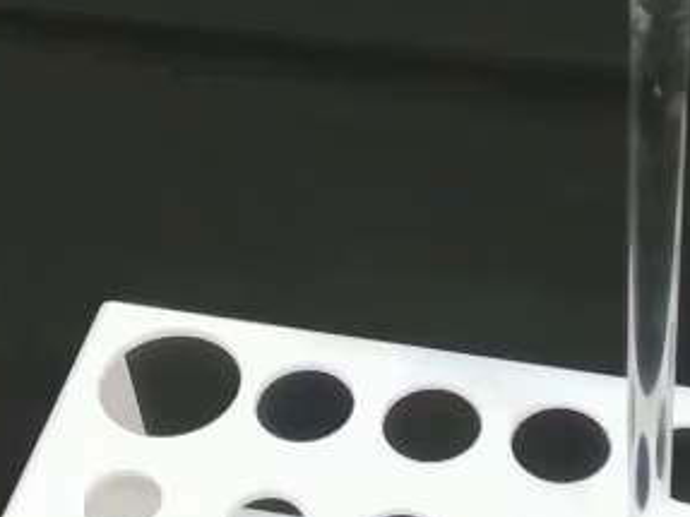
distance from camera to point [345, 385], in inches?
13.0 in.
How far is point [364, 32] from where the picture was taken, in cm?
Roughly 55.6 cm from the viewpoint.
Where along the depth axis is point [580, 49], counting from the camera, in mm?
Point [580, 49] sits about 544 mm away.
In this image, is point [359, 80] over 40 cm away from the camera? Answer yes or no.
Yes.
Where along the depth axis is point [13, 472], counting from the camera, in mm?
Around 423 mm.
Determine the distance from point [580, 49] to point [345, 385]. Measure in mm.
255 mm
